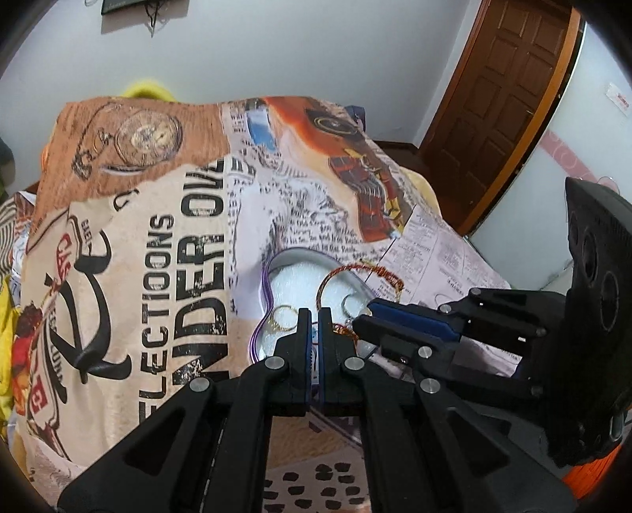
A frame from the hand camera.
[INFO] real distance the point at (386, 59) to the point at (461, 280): 63.3 inches
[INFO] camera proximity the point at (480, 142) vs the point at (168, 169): The point at (168, 169)
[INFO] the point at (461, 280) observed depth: 9.6 inches
